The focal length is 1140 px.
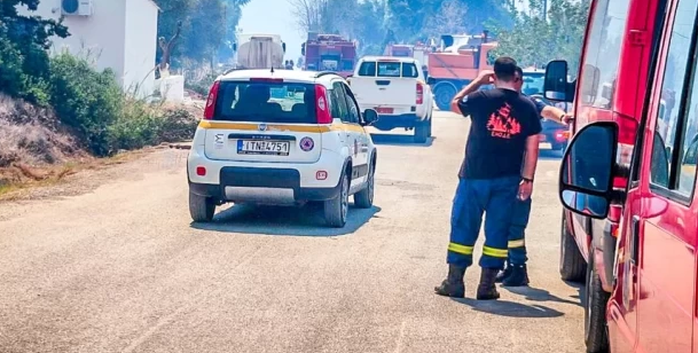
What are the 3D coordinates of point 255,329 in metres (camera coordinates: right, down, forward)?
(-0.63, 1.03, 7.68)

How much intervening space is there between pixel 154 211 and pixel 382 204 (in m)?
3.28

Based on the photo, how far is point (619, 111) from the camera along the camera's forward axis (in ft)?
22.3

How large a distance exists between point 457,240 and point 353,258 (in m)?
1.98

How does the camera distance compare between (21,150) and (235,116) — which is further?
(21,150)

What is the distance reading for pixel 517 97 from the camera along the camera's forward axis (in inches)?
361

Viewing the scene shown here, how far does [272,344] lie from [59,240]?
4790 millimetres

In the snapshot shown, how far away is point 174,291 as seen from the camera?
351 inches

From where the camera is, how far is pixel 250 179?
1264 cm

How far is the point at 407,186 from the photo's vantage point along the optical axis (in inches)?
708

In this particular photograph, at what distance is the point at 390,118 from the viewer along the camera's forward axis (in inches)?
1086

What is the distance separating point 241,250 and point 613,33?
4.84 metres

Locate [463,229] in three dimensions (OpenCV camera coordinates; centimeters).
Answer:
(92, 43, 910)

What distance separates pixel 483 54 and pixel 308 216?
34446 mm

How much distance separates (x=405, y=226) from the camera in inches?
526

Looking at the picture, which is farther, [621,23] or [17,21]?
[17,21]

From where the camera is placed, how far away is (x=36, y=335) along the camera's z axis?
729 cm

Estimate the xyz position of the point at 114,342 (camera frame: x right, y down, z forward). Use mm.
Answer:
(-1479, 1043, 7173)

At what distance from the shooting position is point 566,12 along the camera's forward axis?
2208 inches

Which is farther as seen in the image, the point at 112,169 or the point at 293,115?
the point at 112,169

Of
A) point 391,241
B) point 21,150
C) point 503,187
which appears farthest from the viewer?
point 21,150

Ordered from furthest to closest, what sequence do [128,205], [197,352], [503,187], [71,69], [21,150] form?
[71,69]
[21,150]
[128,205]
[503,187]
[197,352]

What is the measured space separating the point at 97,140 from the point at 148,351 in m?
16.2
